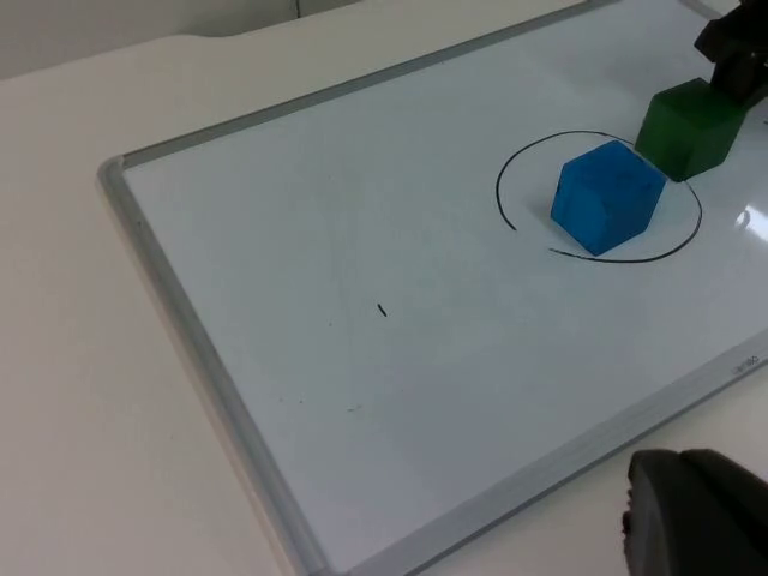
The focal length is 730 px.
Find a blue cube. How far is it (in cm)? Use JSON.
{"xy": [609, 189], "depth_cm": 48.0}
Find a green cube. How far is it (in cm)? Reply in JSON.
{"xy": [691, 125], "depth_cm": 52.1}
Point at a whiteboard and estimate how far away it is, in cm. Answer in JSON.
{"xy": [420, 369], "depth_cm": 45.2}
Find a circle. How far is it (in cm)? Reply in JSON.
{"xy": [678, 216], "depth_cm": 53.9}
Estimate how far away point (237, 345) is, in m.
0.46
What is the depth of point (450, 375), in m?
0.45
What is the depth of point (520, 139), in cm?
59.6
